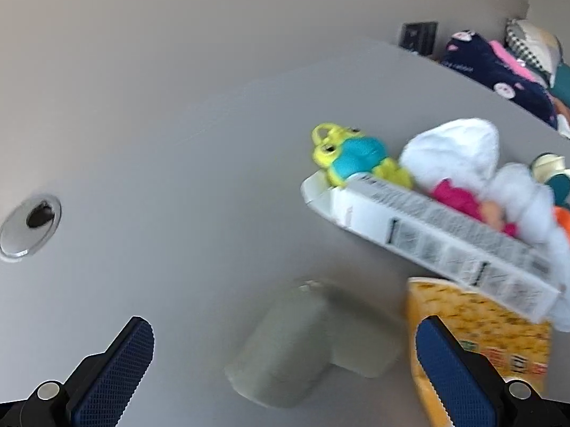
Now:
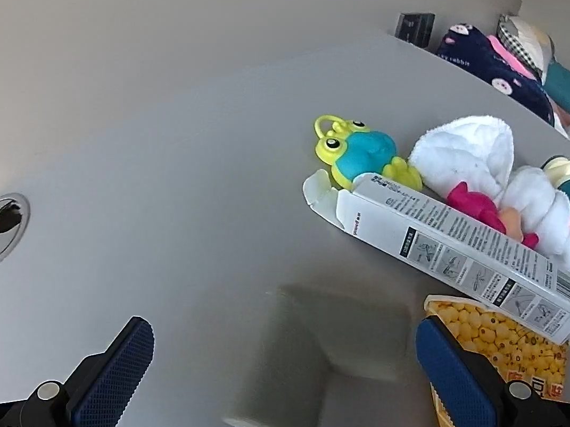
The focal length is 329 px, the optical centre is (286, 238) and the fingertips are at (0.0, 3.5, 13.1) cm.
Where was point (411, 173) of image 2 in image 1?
[401, 173]
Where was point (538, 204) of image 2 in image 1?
[519, 196]
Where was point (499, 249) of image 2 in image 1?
[475, 235]
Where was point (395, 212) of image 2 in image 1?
[380, 205]
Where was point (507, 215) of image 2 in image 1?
[489, 207]
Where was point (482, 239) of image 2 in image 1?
[460, 226]
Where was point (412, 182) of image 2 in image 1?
[401, 180]
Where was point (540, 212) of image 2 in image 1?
[521, 204]
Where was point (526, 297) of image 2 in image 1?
[501, 277]
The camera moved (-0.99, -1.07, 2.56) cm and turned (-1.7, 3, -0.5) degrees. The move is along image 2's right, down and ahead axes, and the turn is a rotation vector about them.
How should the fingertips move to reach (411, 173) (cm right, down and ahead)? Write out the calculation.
Match in image 1: (401, 173)
Lens distortion: small
With the camera's turn undone = (401, 173) rotated by (1.7, -3, 0.5) degrees = (383, 165)
Disparity in x = 383 - 411 = -28 px
Pixels from centre = 383 - 286 = 97 px
Depth = (focal length × move right - pixels from centre × move ahead) / disparity = (329 × (-0.99) - 97 × 2.56) / (-28) = (-325.71 - 248.32) / (-28) = -574.03 / (-28) = 20.5 cm
Right of the camera ≈ 8.4 cm
Down from the camera ≈ -4.3 cm
Offset = (right, down, depth) - fingertips = (8.4, -4.3, 20.5) - (0.0, 3.5, 13.1) = (8.4, -7.8, 7.4) cm
Between the fingers? no
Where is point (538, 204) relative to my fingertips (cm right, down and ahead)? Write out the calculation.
Match in image 1: (519, 196)
Lens distortion: too large to triangulate
Estimated depth ≈ 15.8 cm
Right of the camera ≈ 15.6 cm
Down from the camera ≈ -2.1 cm
Offset = (right, down, depth) - fingertips = (15.6, -2.1, 15.8) - (0.0, 3.5, 13.1) = (15.6, -5.6, 2.7) cm
Between the fingers? no
